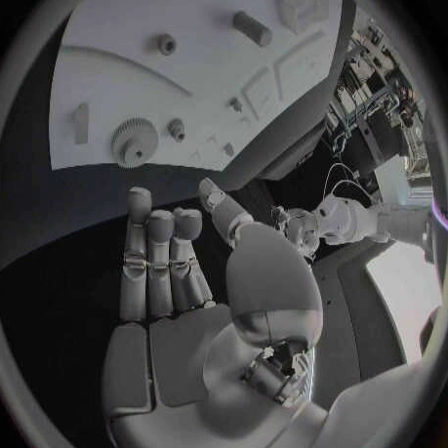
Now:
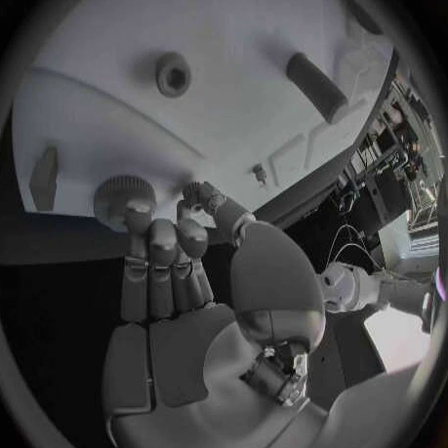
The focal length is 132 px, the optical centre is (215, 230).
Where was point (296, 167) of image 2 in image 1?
[270, 98]
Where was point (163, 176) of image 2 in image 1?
[162, 115]
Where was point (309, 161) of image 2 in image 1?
[282, 92]
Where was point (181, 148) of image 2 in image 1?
[173, 91]
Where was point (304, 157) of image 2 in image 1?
[275, 88]
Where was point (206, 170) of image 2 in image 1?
[194, 106]
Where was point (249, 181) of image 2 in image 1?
[228, 111]
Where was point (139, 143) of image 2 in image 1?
[145, 92]
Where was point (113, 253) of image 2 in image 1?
[124, 207]
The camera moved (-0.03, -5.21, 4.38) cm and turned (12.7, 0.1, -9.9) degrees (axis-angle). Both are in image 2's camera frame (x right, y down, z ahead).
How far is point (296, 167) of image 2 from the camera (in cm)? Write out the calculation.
Match in image 1: (270, 98)
Lens distortion: too large to triangulate
Depth by eye ≈ 19.2 cm
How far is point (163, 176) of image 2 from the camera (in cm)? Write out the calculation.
Match in image 1: (162, 115)
Lens distortion: too large to triangulate
Depth by eye ≈ 11.0 cm
